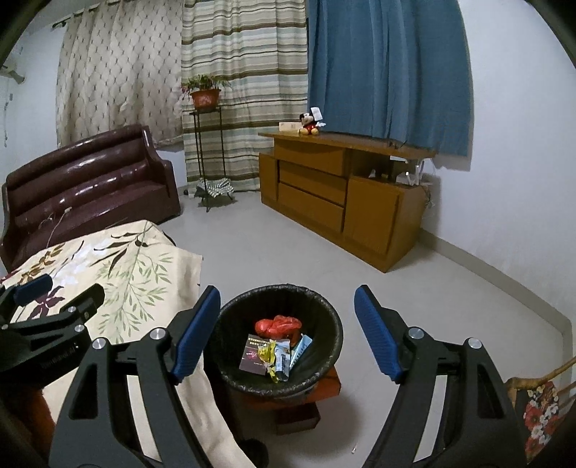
* **pixel (304,141) depth (from camera):** 4.2 ft
* **pixel (381,180) depth from viewpoint:** 3.7 ft
* **point-to-point distance pixel (237,283)–pixel (458,106):** 5.7 ft
* **pixel (288,213) vs pixel (237,283) depth delta:** 2.1 ft
* **pixel (102,194) observed depth:** 5.1 ft
